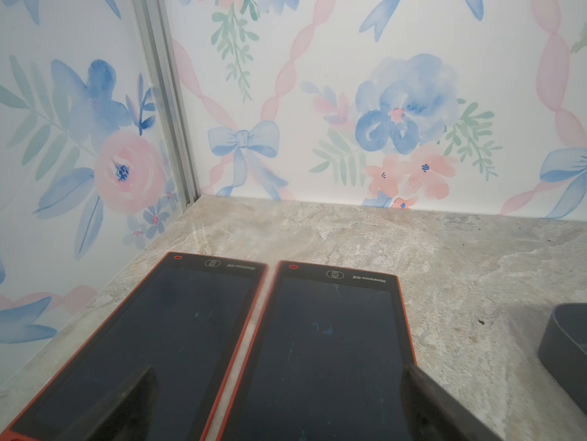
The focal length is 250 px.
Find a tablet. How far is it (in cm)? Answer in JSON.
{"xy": [316, 400], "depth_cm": 19.3}
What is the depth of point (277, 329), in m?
0.25
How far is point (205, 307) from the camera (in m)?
0.27
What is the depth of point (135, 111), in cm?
40.7
